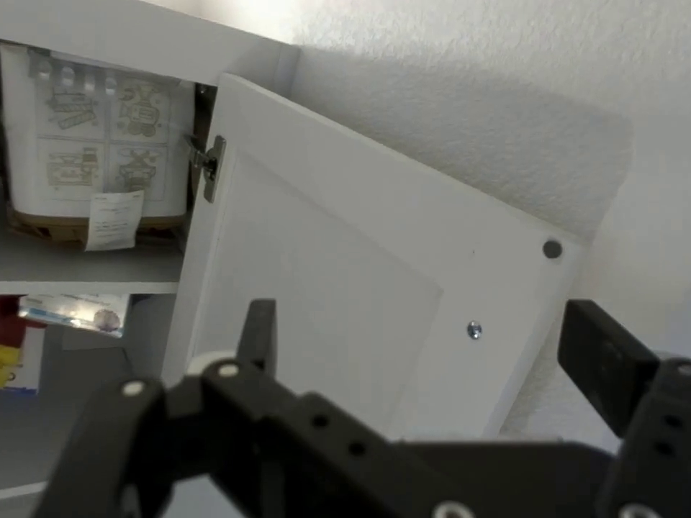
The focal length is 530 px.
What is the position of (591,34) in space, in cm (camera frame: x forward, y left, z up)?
(28.9, -13.0, 12.0)

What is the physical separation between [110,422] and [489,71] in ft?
1.050

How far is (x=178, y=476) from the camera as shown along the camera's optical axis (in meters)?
0.113

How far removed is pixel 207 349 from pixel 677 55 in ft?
1.465

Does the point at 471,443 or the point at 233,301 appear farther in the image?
the point at 233,301

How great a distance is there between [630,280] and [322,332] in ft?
0.649

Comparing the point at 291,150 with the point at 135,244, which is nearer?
the point at 291,150

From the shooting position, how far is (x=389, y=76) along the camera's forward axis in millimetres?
421

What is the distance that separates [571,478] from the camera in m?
0.088

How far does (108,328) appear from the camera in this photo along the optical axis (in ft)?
1.948

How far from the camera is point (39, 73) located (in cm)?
45.5

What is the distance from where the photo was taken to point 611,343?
5.36 inches

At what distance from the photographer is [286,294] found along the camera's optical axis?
418 mm

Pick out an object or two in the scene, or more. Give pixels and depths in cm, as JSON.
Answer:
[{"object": "cabinet door", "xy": [327, 245], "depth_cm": 37.3}]

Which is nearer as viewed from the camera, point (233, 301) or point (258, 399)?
point (258, 399)

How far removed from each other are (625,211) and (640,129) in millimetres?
41

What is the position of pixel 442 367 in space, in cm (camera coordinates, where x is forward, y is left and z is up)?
(28.6, -5.1, -5.8)

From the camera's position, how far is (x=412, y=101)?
0.400 metres
